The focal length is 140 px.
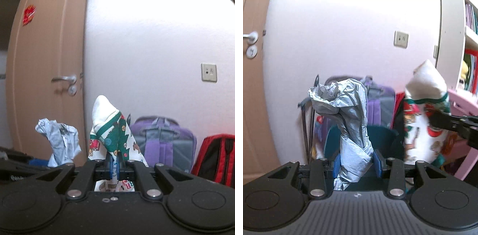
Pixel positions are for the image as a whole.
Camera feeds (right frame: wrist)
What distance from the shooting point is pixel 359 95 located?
0.118 meters

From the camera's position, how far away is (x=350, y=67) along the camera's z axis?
24.92 inches

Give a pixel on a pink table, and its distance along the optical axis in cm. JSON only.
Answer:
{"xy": [467, 107], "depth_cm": 48.6}

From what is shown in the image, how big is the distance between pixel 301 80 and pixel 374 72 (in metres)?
0.371

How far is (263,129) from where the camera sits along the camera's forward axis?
0.550 m

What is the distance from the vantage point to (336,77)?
2.068 feet

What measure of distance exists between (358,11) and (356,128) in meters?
0.647

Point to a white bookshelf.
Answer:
(476,45)

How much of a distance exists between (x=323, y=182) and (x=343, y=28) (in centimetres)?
65.7

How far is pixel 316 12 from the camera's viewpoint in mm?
470

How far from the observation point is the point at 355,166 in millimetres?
134

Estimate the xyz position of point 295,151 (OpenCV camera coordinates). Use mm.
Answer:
(-406, 210, 764)

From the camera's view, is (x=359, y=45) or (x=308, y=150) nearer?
(x=359, y=45)

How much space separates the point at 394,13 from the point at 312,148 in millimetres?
866

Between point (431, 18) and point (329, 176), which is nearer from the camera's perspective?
point (329, 176)

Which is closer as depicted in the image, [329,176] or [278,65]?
[329,176]

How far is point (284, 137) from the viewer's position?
707 millimetres

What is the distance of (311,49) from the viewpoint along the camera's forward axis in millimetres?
550

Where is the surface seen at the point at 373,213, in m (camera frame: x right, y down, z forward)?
(0.006, 0.040, 0.046)

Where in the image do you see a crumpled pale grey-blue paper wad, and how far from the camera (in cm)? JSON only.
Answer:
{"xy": [344, 108], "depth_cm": 11.8}

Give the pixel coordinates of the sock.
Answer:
(424, 115)
